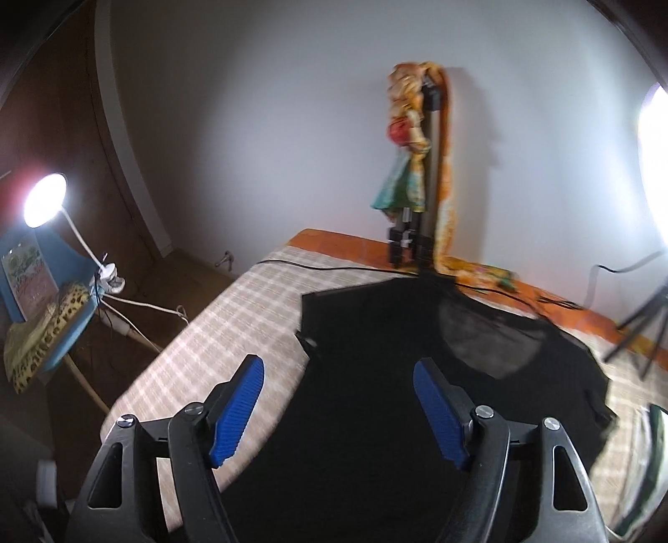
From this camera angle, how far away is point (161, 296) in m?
1.07

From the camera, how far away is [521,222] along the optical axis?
12.51 inches

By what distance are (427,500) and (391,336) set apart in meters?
0.21

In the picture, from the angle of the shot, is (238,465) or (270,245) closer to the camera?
(238,465)

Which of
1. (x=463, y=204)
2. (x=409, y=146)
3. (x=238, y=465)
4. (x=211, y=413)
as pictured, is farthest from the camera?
(x=463, y=204)

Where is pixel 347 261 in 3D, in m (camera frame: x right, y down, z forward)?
(0.025, -0.052, 0.481)

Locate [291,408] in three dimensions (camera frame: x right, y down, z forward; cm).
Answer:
(-4.9, 13.6, 26.9)

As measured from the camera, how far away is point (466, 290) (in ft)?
1.23

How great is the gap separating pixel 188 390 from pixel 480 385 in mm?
383

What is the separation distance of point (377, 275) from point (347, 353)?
167mm

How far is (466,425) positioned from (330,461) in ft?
0.68

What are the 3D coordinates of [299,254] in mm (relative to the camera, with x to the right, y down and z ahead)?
(-70, -70, 520)

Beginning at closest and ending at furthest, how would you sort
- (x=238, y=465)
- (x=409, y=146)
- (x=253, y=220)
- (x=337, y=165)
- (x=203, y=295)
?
(x=238, y=465), (x=409, y=146), (x=337, y=165), (x=253, y=220), (x=203, y=295)

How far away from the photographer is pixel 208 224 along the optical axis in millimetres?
906

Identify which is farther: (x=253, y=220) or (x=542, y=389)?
(x=253, y=220)

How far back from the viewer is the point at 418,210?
352 mm

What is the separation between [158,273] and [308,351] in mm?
1353

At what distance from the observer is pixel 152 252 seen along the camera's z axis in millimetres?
1200

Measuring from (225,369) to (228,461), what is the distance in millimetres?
135

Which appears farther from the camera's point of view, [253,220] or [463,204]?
[253,220]

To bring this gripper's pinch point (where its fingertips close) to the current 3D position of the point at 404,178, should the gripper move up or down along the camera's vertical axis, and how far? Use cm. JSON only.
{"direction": "up", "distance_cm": 18.9}

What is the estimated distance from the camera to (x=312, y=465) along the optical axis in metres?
0.21

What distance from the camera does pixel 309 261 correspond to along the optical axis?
497 millimetres

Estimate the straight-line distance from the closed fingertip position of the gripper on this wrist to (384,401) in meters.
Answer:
0.17

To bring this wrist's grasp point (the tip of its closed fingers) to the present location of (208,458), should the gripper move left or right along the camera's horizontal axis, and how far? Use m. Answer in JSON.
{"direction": "left", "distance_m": 0.037}

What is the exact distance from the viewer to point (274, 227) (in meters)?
0.69

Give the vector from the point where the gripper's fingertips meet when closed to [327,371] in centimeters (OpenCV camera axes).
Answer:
(-0.9, 6.3, 17.2)
